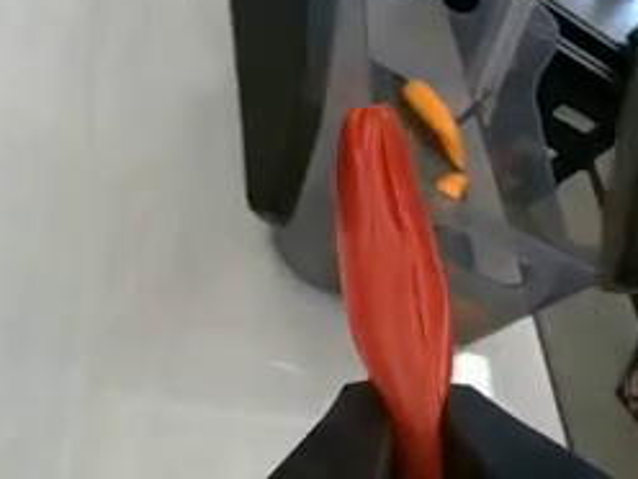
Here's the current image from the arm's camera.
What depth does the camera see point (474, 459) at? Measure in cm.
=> From the viewpoint of this photo, point (474, 459) is 8.2 cm away.
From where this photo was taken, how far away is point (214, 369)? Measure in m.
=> In camera coordinates, point (214, 369) has a depth of 0.304 m.
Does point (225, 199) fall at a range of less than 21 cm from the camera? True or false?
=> false
